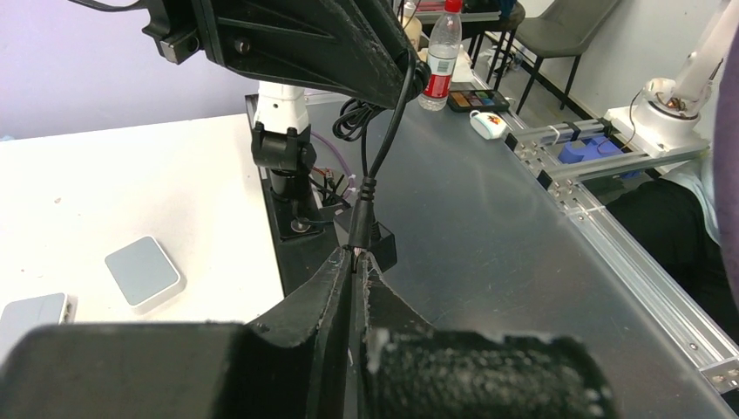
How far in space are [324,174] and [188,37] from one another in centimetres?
53.4

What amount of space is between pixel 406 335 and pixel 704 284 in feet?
3.22

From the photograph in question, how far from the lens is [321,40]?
14.8 cm

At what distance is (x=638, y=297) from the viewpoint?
573mm

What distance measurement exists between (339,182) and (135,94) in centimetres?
45.1

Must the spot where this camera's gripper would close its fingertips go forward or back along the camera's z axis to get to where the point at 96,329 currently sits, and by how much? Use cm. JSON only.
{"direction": "back", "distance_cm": 11.6}

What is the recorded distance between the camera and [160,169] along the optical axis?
663mm

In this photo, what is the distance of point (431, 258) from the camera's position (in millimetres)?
587

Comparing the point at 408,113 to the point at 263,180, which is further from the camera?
the point at 408,113

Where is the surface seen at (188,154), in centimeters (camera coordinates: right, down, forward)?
(-33.1, -11.0, 69.5)

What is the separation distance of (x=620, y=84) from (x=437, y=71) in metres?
1.91

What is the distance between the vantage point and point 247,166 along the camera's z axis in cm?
68.8

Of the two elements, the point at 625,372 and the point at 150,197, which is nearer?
the point at 625,372

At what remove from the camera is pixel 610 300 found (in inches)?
22.29

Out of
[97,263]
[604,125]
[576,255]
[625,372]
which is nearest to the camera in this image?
[625,372]

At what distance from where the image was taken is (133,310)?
480 mm

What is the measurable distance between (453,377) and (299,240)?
0.57 meters

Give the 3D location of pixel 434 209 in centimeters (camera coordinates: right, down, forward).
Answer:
(11.6, -0.9, 65.8)

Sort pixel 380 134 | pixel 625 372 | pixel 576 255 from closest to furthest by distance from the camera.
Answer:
pixel 625 372 → pixel 576 255 → pixel 380 134

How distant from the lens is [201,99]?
79.2 cm

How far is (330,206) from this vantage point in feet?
2.08

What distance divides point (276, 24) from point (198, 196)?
1.791 ft

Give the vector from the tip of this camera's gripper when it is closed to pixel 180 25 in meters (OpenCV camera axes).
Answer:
(-0.071, -0.093, 0.003)

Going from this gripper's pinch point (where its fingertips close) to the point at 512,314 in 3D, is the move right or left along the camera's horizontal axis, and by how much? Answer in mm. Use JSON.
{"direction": "right", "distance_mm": 212}

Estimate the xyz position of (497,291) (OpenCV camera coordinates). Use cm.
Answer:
(19.3, 11.5, 55.9)

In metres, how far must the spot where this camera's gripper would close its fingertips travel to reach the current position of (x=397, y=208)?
0.51

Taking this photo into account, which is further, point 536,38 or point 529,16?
point 529,16
